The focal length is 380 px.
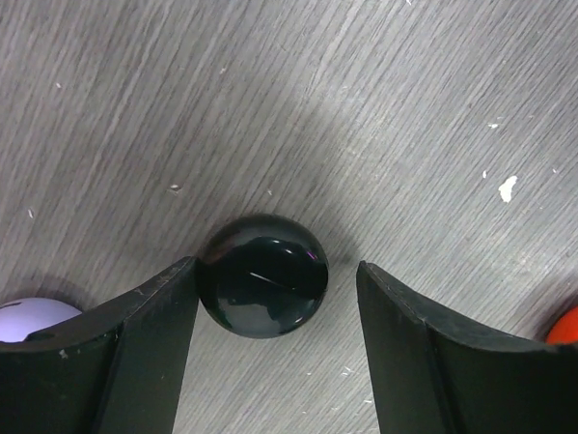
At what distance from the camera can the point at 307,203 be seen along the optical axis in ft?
0.479

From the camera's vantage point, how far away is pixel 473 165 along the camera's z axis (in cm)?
14.8

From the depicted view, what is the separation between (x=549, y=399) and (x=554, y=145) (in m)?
0.133

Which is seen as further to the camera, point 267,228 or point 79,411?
point 267,228

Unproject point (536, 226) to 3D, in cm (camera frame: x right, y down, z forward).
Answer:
(10.4, 0.4, 16.0)

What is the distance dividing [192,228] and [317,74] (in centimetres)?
7.2

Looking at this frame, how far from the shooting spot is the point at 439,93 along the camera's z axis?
0.451 ft

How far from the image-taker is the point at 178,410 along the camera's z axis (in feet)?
0.569

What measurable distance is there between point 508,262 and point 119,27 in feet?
0.576

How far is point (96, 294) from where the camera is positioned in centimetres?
15.0

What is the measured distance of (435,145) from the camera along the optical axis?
0.471 ft

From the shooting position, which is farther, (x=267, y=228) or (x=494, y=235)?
(x=494, y=235)

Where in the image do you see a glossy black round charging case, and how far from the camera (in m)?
(263, 274), 0.134 m

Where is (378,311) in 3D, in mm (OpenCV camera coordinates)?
(28, 29, 118)

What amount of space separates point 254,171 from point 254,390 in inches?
4.05

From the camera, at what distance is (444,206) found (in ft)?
0.500

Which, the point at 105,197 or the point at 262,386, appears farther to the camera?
the point at 262,386

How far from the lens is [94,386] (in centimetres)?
6.5
